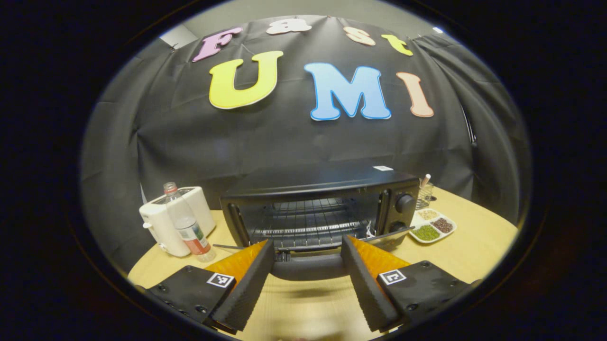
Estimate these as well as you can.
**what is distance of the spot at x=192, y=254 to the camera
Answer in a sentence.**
Relative to the camera, the spot at x=192, y=254 sits at a depth of 27.9 centimetres.

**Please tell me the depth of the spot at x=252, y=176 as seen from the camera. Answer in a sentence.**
The range from the camera to the spot at x=252, y=176 is 34.6 centimetres.

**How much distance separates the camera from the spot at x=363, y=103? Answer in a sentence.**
Measured from the camera, the spot at x=363, y=103 is 52.8 centimetres away.

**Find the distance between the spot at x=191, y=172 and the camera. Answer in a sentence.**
The spot at x=191, y=172 sits 52.8 centimetres from the camera.

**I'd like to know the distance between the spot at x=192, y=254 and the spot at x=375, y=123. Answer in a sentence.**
The 3D distance between the spot at x=192, y=254 and the spot at x=375, y=123 comes to 82.2 centimetres.

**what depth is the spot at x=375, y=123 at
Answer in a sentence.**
The distance between the lens and the spot at x=375, y=123 is 54.0 centimetres.

